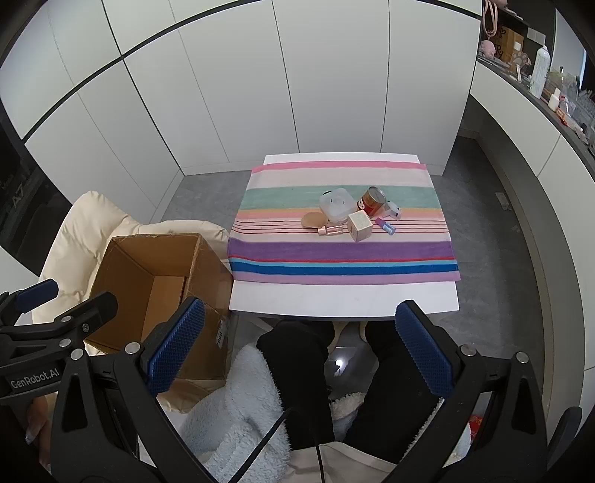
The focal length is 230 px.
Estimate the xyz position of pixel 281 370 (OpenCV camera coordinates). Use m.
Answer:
(-0.028, 0.222, 0.325)

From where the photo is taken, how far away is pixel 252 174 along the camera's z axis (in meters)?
0.737

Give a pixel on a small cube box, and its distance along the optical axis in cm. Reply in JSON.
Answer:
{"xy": [359, 226], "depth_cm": 51.9}

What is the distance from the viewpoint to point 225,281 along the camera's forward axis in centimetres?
50.6

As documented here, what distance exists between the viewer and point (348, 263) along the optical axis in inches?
20.71

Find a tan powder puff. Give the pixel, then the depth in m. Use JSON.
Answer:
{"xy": [313, 219], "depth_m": 0.599}

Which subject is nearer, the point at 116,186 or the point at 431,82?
the point at 431,82

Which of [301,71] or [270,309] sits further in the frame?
[301,71]

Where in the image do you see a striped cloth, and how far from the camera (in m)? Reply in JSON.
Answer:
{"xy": [334, 256], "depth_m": 0.541}

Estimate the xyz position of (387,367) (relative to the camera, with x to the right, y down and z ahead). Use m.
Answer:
(0.179, 0.268, 0.381)

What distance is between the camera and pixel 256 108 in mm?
1048

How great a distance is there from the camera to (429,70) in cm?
70.6

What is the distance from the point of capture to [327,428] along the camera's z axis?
28.1 centimetres

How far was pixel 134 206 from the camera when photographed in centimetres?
108.5

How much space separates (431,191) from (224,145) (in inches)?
46.24

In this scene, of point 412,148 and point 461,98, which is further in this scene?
point 412,148

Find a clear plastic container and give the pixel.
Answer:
(336, 204)

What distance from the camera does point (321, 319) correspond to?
486mm

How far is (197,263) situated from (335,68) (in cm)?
96.8

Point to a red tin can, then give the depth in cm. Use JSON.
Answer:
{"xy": [373, 200], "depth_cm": 53.2}

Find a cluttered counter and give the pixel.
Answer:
(550, 86)

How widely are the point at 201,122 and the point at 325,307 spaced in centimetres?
122.0

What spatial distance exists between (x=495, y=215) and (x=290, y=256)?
132.1cm
